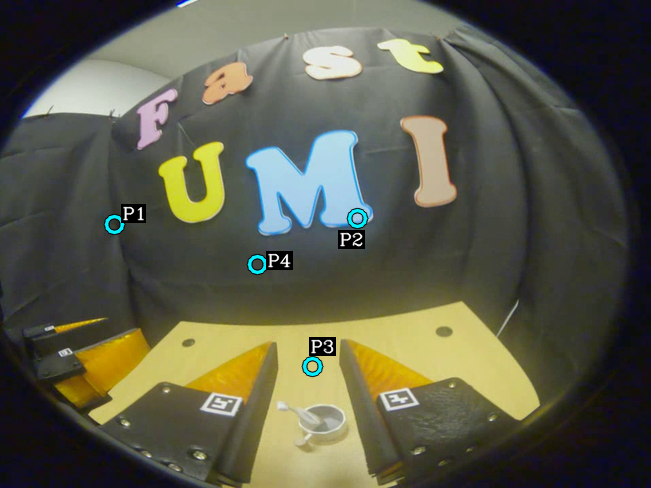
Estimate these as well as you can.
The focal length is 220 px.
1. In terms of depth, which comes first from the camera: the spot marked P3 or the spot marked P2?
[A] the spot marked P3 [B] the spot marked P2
A
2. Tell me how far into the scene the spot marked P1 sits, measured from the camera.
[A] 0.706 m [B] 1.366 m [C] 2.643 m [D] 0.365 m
A
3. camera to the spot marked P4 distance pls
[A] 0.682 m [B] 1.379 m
A
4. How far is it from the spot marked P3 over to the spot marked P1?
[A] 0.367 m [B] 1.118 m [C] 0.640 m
B
